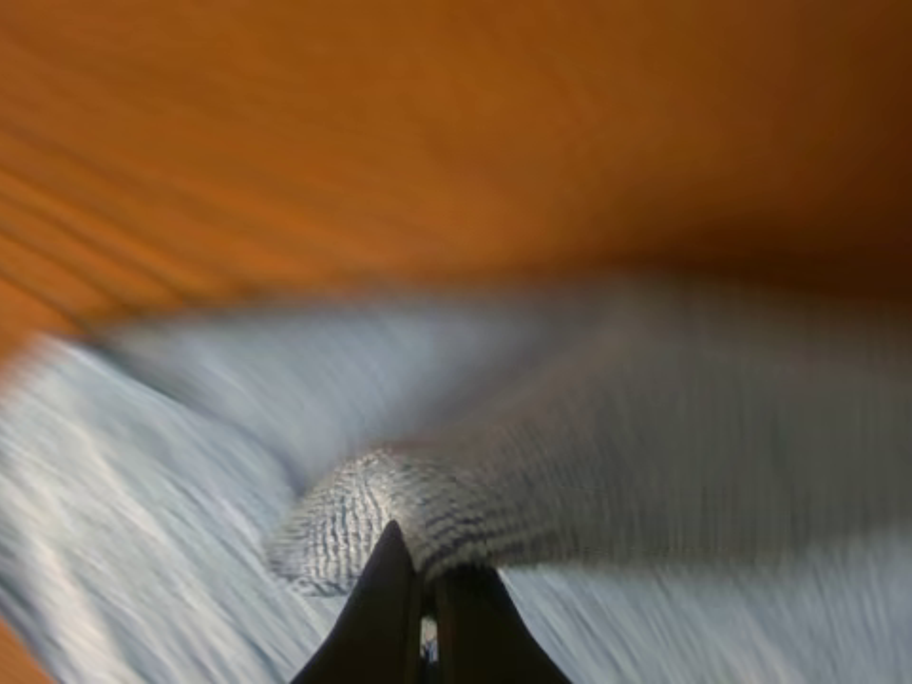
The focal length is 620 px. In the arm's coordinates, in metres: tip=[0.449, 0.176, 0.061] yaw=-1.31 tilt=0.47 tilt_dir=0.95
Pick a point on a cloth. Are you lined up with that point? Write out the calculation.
Cloth: at (726, 464)
Spot straight below the gripper: (501, 459)
Gap right in the image ≈ 0.052 m
Gap up in the image ≈ 0.003 m
Image right, in the arm's axes = (cos(yaw), sin(yaw)) = (cos(-1.31), sin(-1.31)) = (0.258, -0.966)
Image up, in the arm's axes = (-sin(yaw), cos(yaw)) = (0.966, 0.258)
Move = gap right × image right + gap up × image up = 0.052 × (0.258, -0.966) + 0.003 × (0.966, 0.258) = (0.016, -0.049) m
New position = tip + move = (0.449, 0.176) + (0.016, -0.049) = (0.465, 0.127) m
Length of the move = √(0.016² + (-0.049)²) = 0.052 m
Lined up (within 0.02 m)? 0.052 ≥ 0.02, so no
